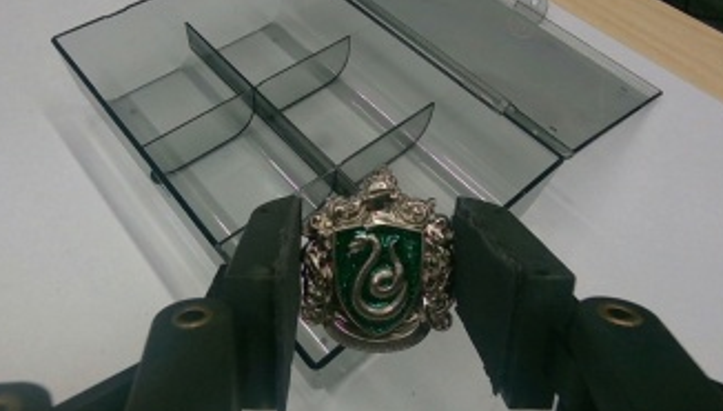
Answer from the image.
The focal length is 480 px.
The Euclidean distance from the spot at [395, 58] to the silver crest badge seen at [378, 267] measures 16.7 cm.
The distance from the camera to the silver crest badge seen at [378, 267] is 8.7 cm.
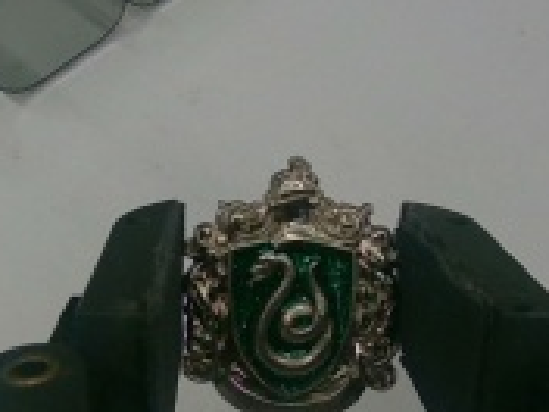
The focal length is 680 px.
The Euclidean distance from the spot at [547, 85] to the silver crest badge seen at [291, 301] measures 19.9 cm.
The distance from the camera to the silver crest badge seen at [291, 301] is 8.6 cm.
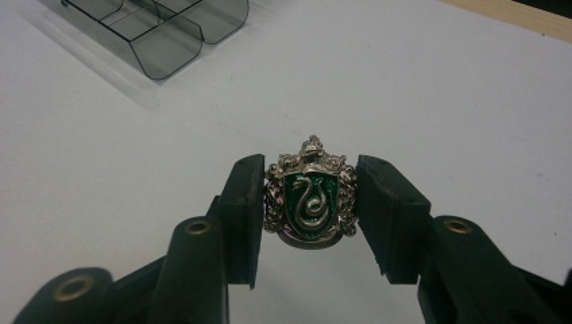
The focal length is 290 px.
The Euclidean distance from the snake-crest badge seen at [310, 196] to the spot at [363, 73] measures 19.4 cm.
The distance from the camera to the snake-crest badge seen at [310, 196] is 8.6 cm.
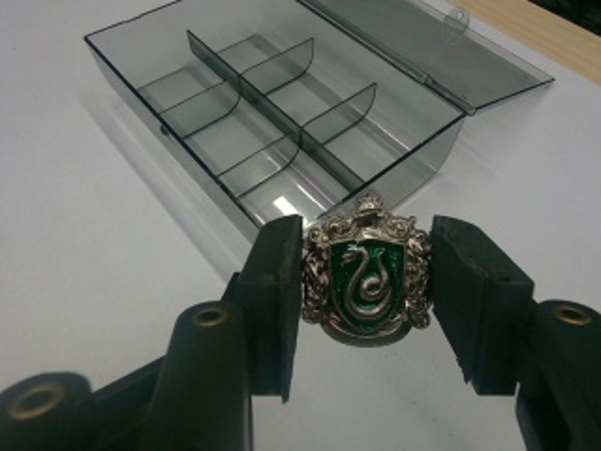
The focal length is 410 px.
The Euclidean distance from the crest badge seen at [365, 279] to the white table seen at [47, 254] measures 19.2 cm.
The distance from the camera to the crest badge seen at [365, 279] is 8.6 cm.
